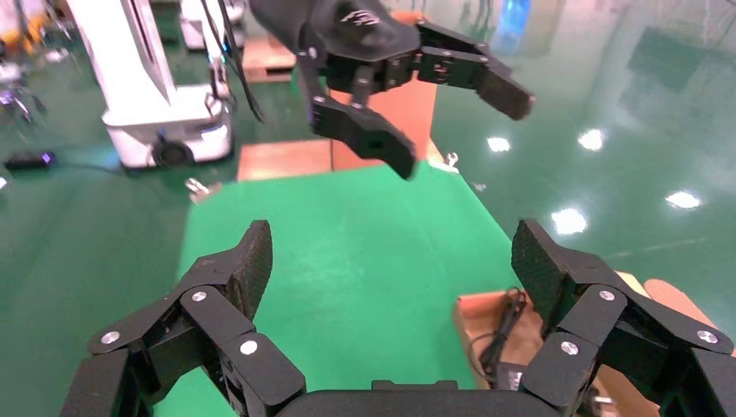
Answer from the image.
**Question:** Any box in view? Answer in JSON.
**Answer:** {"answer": true}

